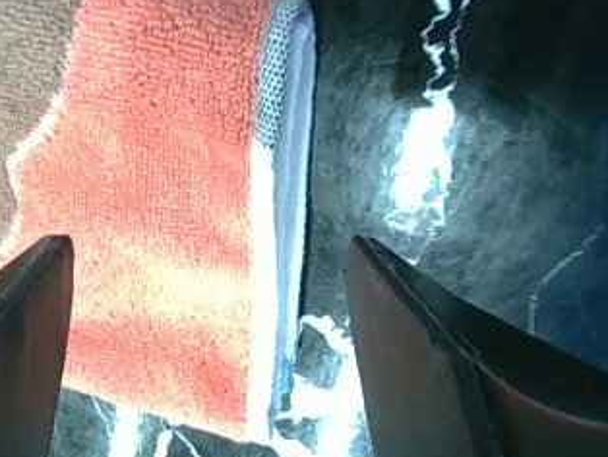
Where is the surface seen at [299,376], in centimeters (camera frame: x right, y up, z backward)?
(-0.2, -4.4, -23.6)

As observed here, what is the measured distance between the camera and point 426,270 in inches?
8.07

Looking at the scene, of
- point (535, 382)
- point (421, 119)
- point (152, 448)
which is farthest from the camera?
point (152, 448)

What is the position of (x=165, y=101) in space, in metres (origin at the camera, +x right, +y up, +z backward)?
(-0.031, 0.029, -0.168)

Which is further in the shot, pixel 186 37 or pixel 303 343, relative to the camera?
pixel 303 343

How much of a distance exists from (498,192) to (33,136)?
0.375 feet

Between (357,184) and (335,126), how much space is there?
0.055ft

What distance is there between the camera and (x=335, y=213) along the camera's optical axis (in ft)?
0.663

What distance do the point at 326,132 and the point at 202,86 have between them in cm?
4.0

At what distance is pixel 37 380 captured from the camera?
0.382ft

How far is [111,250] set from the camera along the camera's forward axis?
0.194m

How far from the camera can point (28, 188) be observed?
19.1 centimetres

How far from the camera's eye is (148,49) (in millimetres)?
161

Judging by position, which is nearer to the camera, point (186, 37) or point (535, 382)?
point (535, 382)

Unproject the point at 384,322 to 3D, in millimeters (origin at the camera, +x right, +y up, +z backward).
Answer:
(12, -14, -121)

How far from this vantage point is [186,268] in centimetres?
19.1

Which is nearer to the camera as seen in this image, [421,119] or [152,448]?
[421,119]

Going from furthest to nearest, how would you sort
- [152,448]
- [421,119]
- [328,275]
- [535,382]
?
1. [152,448]
2. [328,275]
3. [421,119]
4. [535,382]

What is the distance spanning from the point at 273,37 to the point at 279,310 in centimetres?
7.2

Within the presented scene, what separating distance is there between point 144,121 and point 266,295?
0.052 m

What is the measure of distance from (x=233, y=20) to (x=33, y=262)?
0.219ft

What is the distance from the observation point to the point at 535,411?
0.069m

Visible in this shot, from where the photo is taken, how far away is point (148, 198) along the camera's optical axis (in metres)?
0.183
